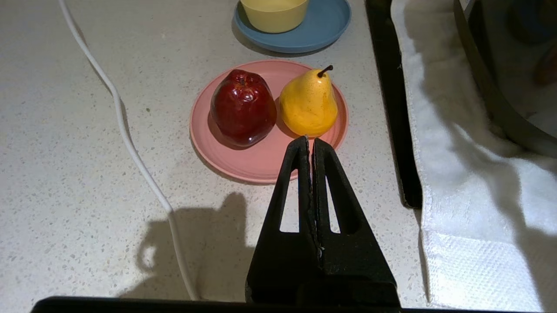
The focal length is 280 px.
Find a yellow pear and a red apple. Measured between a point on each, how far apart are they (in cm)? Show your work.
Yellow pear: pixel (308, 102), depth ≈ 30.9 cm
Red apple: pixel (242, 102), depth ≈ 28.8 cm
Offset across the image ≈ 6.9 cm
Depth offset = 30.9 - 28.8 = 2.1 cm
Total distance = √(offset across the image² + depth offset²) = √(6.9² + 2.1²) = 7.2 cm
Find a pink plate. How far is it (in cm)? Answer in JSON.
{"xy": [250, 164], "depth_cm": 33.5}
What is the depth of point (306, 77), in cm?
30.2
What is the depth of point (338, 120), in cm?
36.8
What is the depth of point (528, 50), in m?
0.287
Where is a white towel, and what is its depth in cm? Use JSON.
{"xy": [490, 181], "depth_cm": 31.7}
